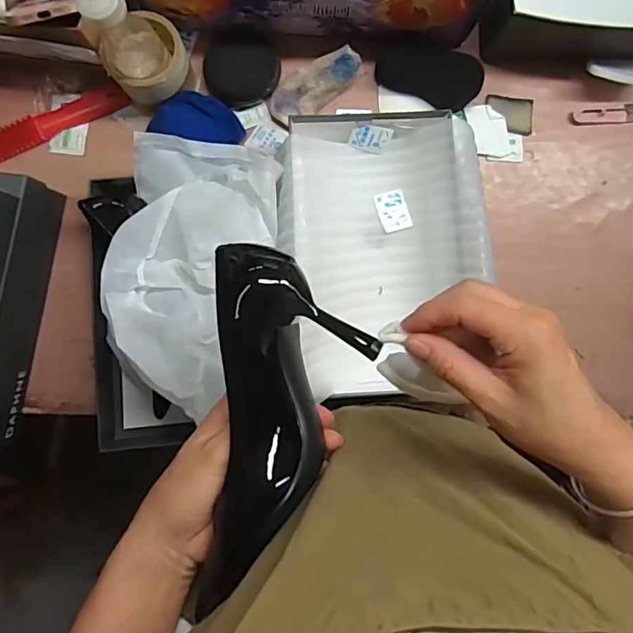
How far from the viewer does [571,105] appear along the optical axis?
0.592 metres

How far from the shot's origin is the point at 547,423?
0.923 feet

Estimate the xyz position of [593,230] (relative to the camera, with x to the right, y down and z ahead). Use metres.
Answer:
(0.339, -0.108, 0.605)

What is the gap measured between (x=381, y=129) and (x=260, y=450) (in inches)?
14.44

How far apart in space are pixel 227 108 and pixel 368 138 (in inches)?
7.14

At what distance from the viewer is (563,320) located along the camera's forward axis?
0.618m

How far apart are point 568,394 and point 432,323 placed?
0.078 meters

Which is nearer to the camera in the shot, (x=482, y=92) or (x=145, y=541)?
(x=145, y=541)

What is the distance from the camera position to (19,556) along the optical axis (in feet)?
4.346

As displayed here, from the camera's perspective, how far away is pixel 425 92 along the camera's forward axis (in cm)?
59.1

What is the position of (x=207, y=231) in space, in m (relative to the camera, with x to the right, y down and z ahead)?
(-0.111, -0.090, 0.508)

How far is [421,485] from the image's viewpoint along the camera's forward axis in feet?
1.117

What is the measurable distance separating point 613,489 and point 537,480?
72 mm

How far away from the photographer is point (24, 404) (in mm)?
605

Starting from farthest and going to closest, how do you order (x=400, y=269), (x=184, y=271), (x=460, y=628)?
(x=400, y=269), (x=184, y=271), (x=460, y=628)

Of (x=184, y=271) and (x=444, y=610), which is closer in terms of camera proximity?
(x=444, y=610)

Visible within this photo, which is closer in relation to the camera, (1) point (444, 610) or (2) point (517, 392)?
(1) point (444, 610)

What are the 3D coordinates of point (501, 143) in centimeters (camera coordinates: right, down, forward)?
(23.0, -21.6, 59.5)

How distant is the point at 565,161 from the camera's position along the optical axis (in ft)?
1.961

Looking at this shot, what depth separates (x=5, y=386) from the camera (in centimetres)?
56.7

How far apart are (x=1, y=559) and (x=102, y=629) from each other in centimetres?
121.3

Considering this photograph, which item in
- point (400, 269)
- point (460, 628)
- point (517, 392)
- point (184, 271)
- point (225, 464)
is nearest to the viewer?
point (460, 628)

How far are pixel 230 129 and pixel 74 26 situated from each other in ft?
0.636
